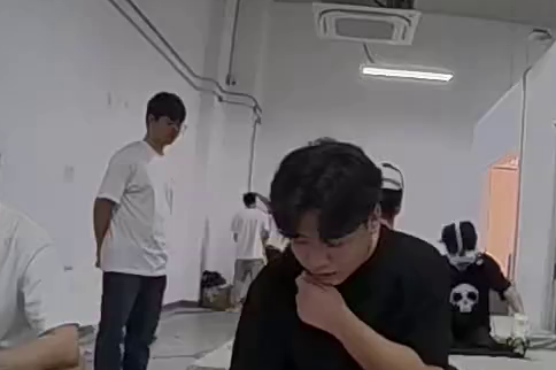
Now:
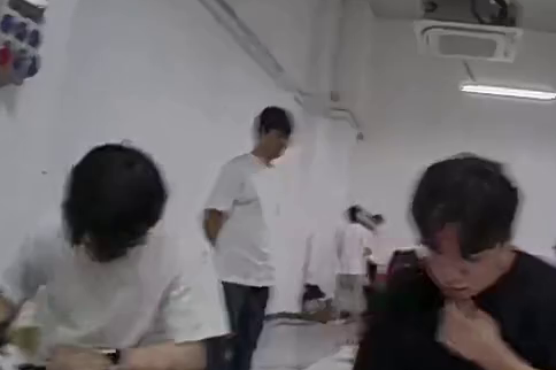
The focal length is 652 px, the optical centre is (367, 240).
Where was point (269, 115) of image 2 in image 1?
[160, 101]
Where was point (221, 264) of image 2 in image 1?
[109, 255]
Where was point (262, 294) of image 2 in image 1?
[158, 284]
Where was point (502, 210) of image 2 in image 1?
[362, 194]
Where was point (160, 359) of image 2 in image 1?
[31, 353]
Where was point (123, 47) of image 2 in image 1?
[15, 35]
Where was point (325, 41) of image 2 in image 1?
[222, 25]
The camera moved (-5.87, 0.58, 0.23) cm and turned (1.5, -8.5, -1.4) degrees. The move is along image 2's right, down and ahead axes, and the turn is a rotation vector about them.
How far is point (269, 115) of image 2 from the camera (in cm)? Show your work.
Match in image 1: (160, 101)
Lens distortion: too large to triangulate
Estimated depth ≈ 338.4 cm
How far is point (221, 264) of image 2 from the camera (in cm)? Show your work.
Match in image 1: (109, 255)
Lens distortion: too large to triangulate
Estimated depth ≈ 323.9 cm
